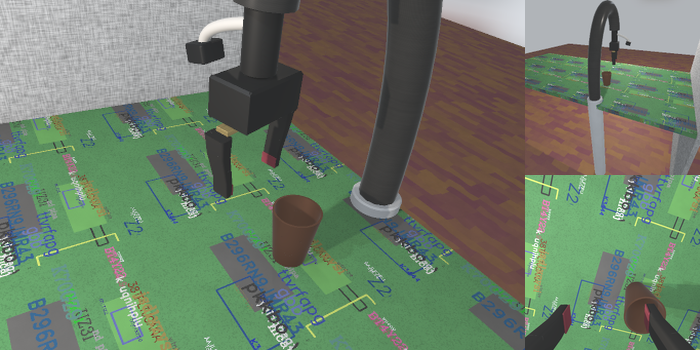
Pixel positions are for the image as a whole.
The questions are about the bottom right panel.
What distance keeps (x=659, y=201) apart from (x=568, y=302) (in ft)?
0.982

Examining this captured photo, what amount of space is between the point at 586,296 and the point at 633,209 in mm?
219

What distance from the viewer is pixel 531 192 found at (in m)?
0.249

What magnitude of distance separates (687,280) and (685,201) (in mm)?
173

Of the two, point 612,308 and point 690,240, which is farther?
point 612,308

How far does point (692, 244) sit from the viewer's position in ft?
0.881

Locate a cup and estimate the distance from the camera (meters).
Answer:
(638, 306), 0.278 meters

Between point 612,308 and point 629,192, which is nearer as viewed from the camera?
point 629,192

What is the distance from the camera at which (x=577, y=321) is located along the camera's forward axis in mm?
316

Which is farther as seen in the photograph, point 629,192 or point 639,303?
point 639,303

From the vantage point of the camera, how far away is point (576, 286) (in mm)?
294

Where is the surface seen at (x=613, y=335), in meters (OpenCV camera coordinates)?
(0.002, 0.187, 0.325)

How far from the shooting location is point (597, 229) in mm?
264

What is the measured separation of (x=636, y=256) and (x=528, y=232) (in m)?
0.228

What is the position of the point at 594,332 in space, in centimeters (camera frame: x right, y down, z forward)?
(-4.4, 17.9, 32.4)

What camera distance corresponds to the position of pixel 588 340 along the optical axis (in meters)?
0.329

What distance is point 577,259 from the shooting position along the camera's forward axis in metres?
0.279

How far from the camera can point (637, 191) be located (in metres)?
0.246
